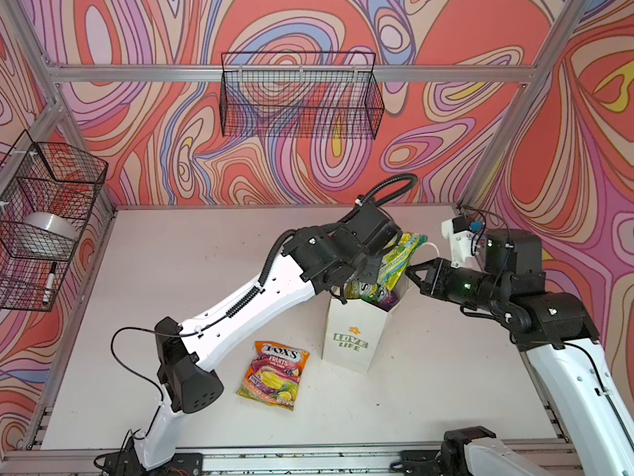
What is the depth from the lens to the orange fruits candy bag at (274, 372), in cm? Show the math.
Edges: (247, 365), (300, 380)
Actual span ≈ 12.5 cm
Apparent span = √((300 - 247)² + (380 - 365)²) = 55 px
Focal length ≈ 370 px
Depth = focal length × actual span / apparent span = 370 × 12.5 / 55 = 84.1 cm
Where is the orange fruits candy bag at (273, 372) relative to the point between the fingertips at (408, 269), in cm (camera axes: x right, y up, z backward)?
-25.6, -24.4, -13.8
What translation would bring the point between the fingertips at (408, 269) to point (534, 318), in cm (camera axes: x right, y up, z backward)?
6.2, -4.1, 25.4
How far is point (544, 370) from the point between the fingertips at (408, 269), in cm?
28.5
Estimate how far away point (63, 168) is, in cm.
99.5
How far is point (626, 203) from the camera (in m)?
0.700
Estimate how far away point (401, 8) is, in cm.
85.1
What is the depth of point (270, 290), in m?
0.481
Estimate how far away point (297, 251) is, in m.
0.502
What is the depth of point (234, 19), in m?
0.855
